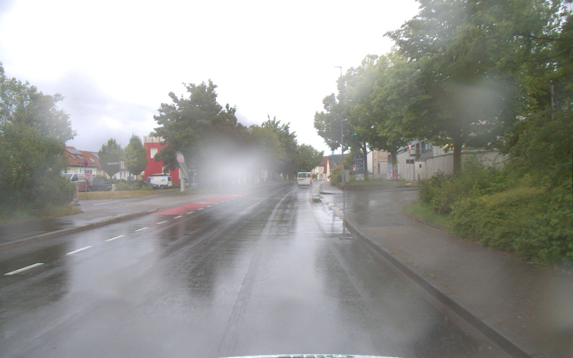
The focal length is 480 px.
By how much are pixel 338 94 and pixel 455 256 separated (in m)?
38.5

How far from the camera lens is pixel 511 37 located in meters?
6.94

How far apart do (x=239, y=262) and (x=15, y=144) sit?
36.3 feet

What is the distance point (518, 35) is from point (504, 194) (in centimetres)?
573

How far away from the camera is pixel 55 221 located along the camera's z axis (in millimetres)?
16588

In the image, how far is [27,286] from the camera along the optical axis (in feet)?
49.5

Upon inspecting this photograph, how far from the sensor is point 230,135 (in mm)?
42681

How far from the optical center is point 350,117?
129 feet

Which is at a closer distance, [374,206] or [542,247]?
[542,247]

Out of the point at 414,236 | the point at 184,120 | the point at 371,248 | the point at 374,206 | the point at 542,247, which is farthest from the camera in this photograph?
the point at 184,120

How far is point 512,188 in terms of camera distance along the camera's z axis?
11661mm

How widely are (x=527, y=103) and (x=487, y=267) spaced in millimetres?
11574

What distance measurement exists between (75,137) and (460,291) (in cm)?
2703

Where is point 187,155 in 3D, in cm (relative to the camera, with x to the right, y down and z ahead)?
(-878, -169, 4080)

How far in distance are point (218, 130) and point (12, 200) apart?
28163mm

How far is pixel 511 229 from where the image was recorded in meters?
8.50

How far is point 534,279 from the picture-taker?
20.9 feet

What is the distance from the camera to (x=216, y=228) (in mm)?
40987

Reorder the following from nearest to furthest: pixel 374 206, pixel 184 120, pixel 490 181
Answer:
pixel 490 181 < pixel 374 206 < pixel 184 120

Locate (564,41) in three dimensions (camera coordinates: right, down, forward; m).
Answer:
(4.10, -1.92, 7.22)

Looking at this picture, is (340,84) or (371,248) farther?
(340,84)

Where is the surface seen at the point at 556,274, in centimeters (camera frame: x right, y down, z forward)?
(362, 128, 657)
